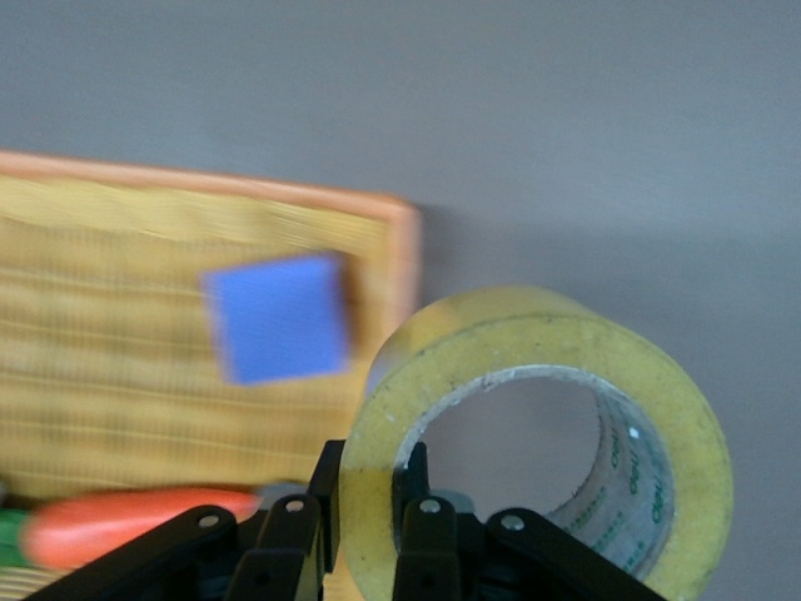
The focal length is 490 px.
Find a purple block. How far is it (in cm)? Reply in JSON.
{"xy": [278, 316], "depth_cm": 24.7}
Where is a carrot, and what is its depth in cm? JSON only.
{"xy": [127, 526], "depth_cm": 30.7}
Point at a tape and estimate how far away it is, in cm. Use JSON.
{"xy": [538, 438], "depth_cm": 33.2}
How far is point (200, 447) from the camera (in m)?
0.324
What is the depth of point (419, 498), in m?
0.121
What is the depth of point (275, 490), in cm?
31.7
